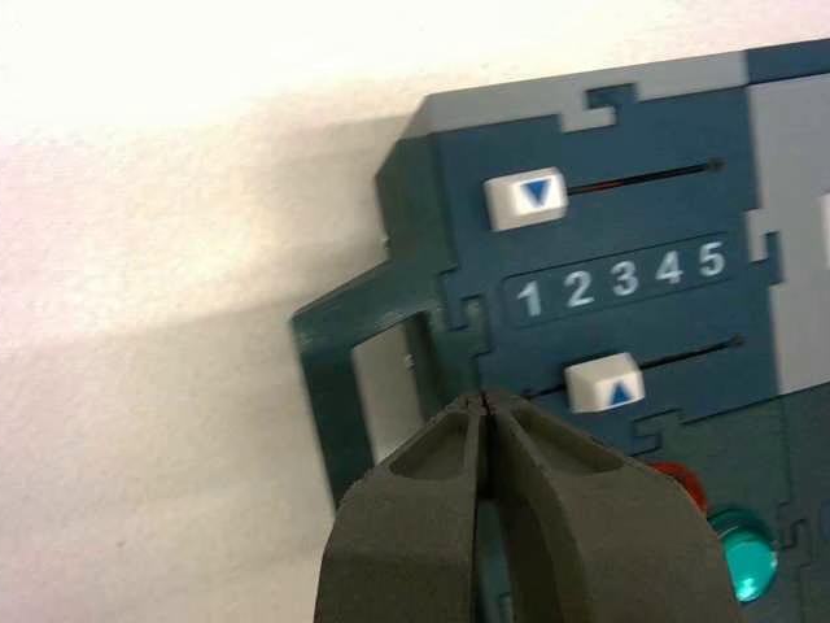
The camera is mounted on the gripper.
In reality, the bottom slider is 0.015 m wide.
From the viewpoint of this photo, the bottom slider is 0.155 m away.
Measured along its longest side, the bottom slider is about 0.021 m.
